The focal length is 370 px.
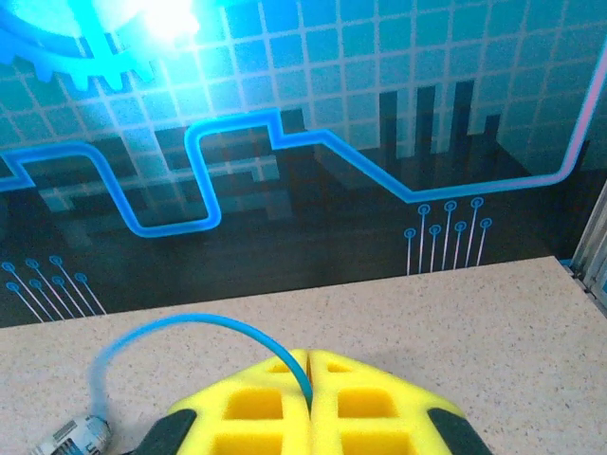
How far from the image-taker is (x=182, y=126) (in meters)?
0.43

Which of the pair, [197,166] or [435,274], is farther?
[435,274]

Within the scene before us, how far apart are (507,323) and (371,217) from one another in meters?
0.23

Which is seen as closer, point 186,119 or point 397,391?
point 397,391

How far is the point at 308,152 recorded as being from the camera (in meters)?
0.45

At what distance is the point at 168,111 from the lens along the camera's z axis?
0.41 metres

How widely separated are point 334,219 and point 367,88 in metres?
0.18

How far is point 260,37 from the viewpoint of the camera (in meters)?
0.37

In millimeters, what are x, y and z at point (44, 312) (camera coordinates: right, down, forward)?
(-428, 133, 603)

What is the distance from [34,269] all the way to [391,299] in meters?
0.54

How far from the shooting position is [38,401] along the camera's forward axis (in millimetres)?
502

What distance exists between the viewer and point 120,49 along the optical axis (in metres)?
0.38

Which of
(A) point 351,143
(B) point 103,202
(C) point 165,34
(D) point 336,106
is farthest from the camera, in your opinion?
(B) point 103,202

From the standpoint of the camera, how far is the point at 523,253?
0.57m

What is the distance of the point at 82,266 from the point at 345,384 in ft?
1.92

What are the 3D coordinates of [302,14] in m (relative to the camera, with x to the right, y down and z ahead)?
(-0.003, -0.213, 0.363)

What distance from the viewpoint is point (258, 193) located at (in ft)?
1.59
